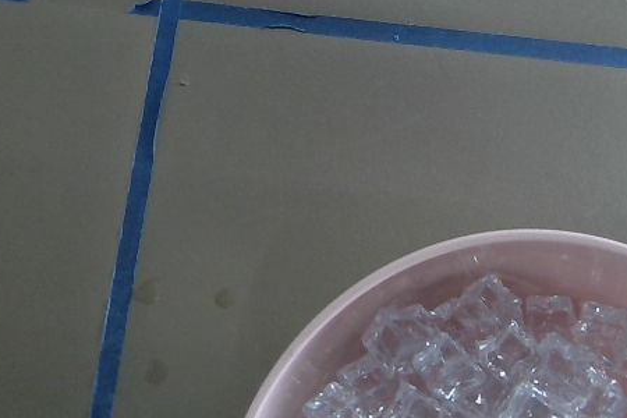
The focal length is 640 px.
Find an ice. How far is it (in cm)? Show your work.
Position in the image: (548, 314)
Edge pixels: (524, 317), (576, 317)
Size in pixels = 576 − 524 = 52 px
Physical size ≈ 2.1 cm
Distance = focal length × physical size ÷ size in pixels = 640 × 2.1 ÷ 52 = 25.8 cm
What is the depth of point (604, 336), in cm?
26.2
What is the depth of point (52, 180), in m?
0.312
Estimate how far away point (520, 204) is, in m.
0.312
